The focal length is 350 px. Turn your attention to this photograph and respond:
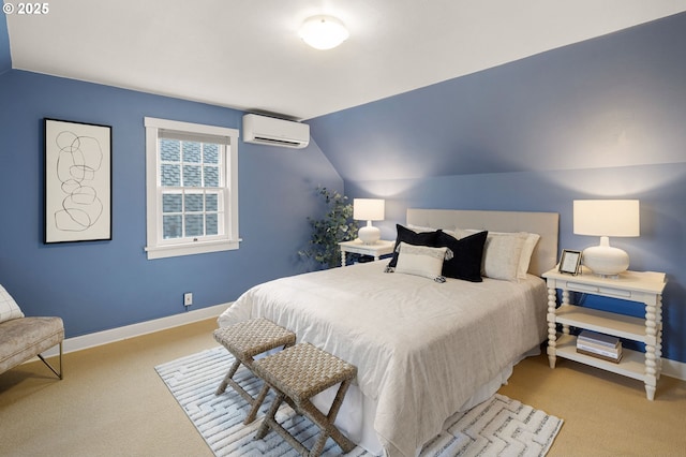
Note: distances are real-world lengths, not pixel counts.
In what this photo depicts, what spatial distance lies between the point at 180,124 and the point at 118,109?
0.54 m

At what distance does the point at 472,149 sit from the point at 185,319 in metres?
3.42

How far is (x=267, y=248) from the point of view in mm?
4391

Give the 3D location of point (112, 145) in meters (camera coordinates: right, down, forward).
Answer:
(-2.05, -0.74, 3.13)

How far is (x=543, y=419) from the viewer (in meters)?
2.10

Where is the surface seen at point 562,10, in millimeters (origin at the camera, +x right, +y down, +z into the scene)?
(1174, -1168, 1892)

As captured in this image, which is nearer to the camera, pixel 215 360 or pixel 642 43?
pixel 642 43

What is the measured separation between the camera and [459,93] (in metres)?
3.09

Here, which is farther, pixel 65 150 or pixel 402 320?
pixel 65 150

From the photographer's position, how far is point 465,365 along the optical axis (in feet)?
6.61

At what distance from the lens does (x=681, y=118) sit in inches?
93.0

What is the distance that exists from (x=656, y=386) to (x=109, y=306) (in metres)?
4.41

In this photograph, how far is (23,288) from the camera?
2.82 meters

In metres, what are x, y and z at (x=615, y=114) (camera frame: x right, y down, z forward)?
(1.97, -0.83, 2.55)

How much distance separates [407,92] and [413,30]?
1.27 metres

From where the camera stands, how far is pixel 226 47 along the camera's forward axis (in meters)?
2.37

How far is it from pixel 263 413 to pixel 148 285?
6.45 ft

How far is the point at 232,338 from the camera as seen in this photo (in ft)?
7.27

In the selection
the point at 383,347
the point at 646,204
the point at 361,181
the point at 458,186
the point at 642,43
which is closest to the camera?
the point at 383,347

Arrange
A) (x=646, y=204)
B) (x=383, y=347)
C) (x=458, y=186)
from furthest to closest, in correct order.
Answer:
(x=458, y=186), (x=646, y=204), (x=383, y=347)

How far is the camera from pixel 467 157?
365cm

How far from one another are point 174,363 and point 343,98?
283 centimetres

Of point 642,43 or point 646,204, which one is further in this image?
point 646,204
